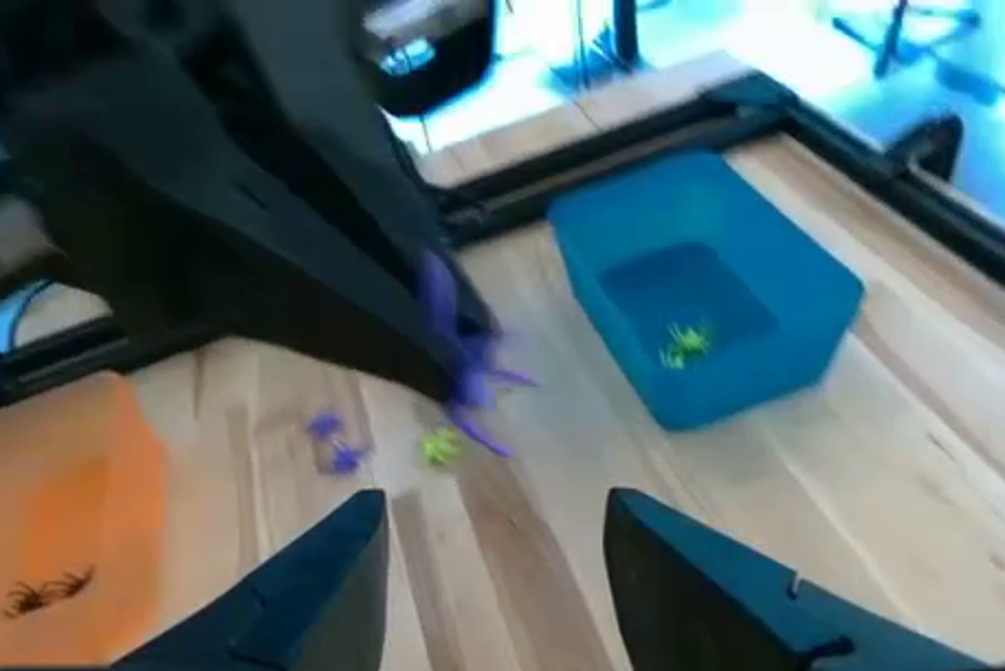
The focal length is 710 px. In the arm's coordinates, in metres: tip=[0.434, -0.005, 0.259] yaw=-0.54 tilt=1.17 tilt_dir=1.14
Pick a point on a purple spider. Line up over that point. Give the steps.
Purple spider: pixel (473, 364)
Spot straight below the gripper: below the image
Gap right in the image ≈ -0.003 m
Gap up in the image ≈ 0.024 m
Image right, in the arm's axes = (cos(yaw), sin(yaw)) = (cos(-0.54), sin(-0.54)) = (0.858, -0.514)
Image up, in the arm's axes = (-sin(yaw), cos(yaw)) = (0.514, 0.858)
Move = gap right × image right + gap up × image up = -0.003 × (0.858, -0.514) + 0.024 × (0.514, 0.858) = (0.010, 0.022) m
New position = tip + move = (0.434, -0.005) + (0.010, 0.022) = (0.444, 0.017) m
Length of the move = √(0.010² + 0.022²) = 0.024 m
Already lined up (within 0.02 m)? 0.024 ≥ 0.02, so no
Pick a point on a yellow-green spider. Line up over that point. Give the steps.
Yellow-green spider: pixel (687, 342)
Spot straight below the gripper: below the image
Gap right in the image ≈ 0.092 m
Gap up in the image ≈ 0.302 m
Image right, in the arm's axes = (cos(yaw), sin(yaw)) = (cos(-0.54), sin(-0.54)) = (0.858, -0.514)
Image up, in the arm's axes = (-sin(yaw), cos(yaw)) = (0.514, 0.858)
Move = gap right × image right + gap up × image up = 0.092 × (0.858, -0.514) + 0.302 × (0.514, 0.858) = (0.234, 0.212) m
New position = tip + move = (0.434, -0.005) + (0.234, 0.212) = (0.668, 0.207) m
Length of the move = √(0.234² + 0.212²) = 0.316 m
Already lined up (within 0.02 m)? 0.316 ≥ 0.02, so no
